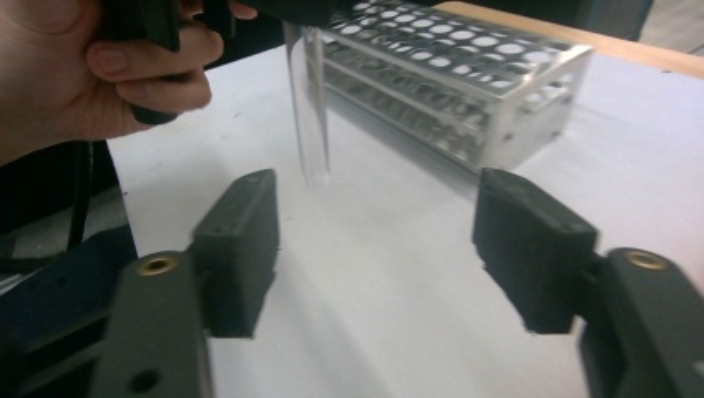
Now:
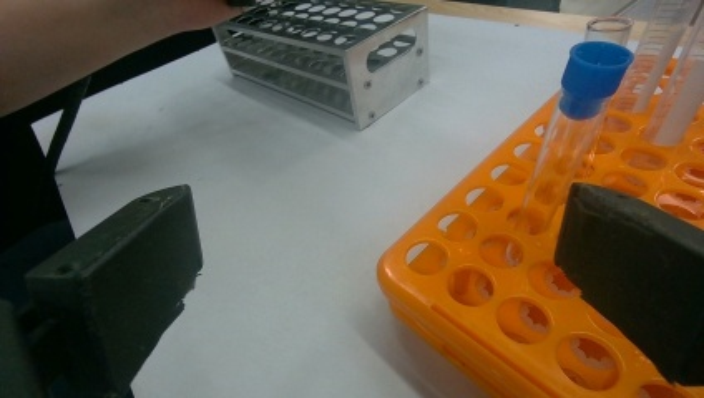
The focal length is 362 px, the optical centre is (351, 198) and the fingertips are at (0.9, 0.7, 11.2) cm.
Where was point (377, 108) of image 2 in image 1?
[508, 163]
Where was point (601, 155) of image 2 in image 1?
out of view
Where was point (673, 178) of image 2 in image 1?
out of view
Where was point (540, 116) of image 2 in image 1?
out of view
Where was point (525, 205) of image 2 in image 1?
out of view
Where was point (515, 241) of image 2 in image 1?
out of view
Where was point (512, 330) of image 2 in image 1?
out of view
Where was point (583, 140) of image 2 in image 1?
out of view
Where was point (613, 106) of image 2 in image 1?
out of view
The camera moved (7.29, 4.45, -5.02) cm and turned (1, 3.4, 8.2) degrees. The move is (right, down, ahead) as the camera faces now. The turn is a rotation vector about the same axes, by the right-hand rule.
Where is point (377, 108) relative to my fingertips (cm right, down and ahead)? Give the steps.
In image 1: (508, 163)
Lens distortion: small
Corrected for the turn = (508, 163) rotated by (-1, -3.4, -8.2) degrees = (477, 150)
Parallax in x = 477 - 377 = 100 px
Pixels from centre = 477 - 351 = 126 px
Depth = (focal length * move right - pixels from centre * move ahead) / parallax = (362 * 7.29 - 126 * (-5.02)) / 100 = (2638.98 - (-632.52)) / 100 = 3271.5 / 100 = 32.7 cm
Right of the camera = (x - centre x) * depth / focal length = (377 - 351) * 32.7 / 362 = 2.3 cm
Down from the camera = (y - centre y) * depth / focal length = (108 - 198) * 32.7 / 362 = -8.1 cm
Offset = (right, down, depth) - fingertips = (2.3, -8.1, 32.7) - (0.9, 0.7, 11.2) = (1.4, -8.8, 21.5) cm
Between the fingers? no
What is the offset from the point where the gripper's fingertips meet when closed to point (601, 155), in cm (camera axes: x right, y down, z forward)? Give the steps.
In image 1: out of view, so can't triangulate
Estimated depth ≈ 18.2 cm
Right of the camera = (x - centre x) * depth / focal length = (601 - 351) * 18.2 / 362 = 12.6 cm
Down from the camera = (y - centre y) * depth / focal length = (155 - 198) * 18.2 / 362 = -2.2 cm
Offset = (right, down, depth) - fingertips = (12.6, -2.2, 18.2) - (0.9, 0.7, 11.2) = (11.7, -2.9, 7.0) cm
Between the fingers? no
